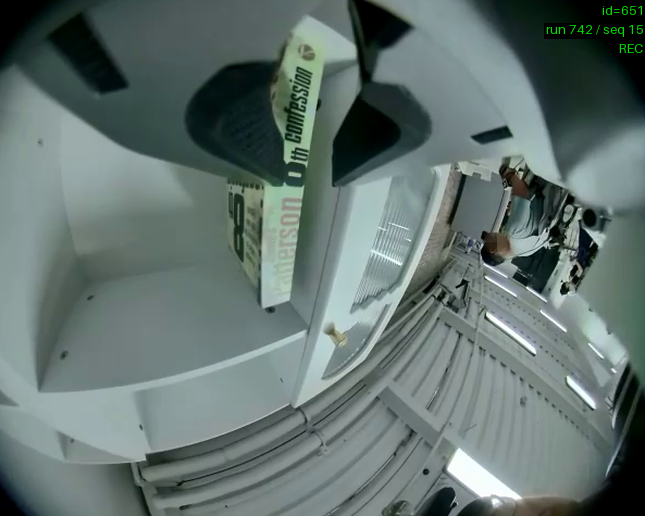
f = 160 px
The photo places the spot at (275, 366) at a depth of 341 mm.
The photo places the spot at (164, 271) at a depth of 232 mm.
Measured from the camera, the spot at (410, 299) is 2196 mm away.
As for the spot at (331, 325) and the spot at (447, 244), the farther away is the spot at (447, 244).
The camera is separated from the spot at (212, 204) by 251 mm.
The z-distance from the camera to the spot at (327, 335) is 211 mm.
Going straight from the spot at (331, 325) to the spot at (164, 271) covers 317 mm.
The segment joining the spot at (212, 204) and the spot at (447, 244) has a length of 3208 mm.
